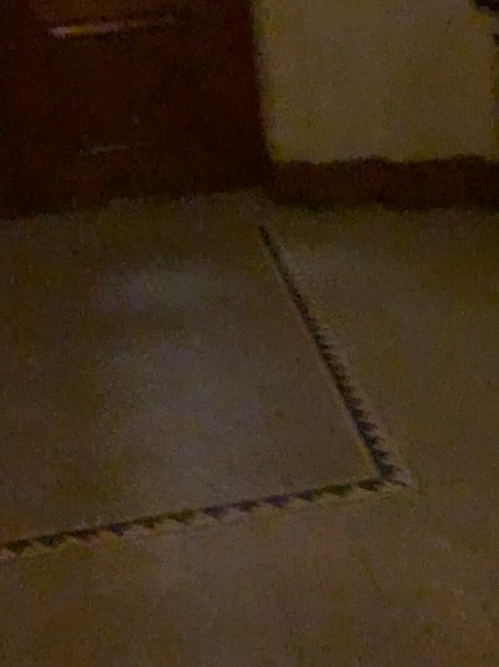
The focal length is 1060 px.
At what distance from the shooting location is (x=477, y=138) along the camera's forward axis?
4.65 meters

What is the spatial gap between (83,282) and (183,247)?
51 centimetres

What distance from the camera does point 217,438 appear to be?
304 centimetres

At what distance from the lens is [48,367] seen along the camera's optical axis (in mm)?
3605

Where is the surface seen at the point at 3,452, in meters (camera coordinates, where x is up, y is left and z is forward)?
(-0.34, 0.70, 3.08)

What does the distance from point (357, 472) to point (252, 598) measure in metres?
0.56

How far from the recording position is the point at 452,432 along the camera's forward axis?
9.53 feet

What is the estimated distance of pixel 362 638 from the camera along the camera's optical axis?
2.18 m

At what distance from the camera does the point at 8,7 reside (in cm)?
496

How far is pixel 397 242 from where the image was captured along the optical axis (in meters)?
4.43

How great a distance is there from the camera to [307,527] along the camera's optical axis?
8.48ft

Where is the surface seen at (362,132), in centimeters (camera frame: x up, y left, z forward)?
(92, -52, 485)

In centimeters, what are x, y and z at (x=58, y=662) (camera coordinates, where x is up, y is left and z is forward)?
(-67, 39, 222)

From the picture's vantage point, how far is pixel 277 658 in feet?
7.08
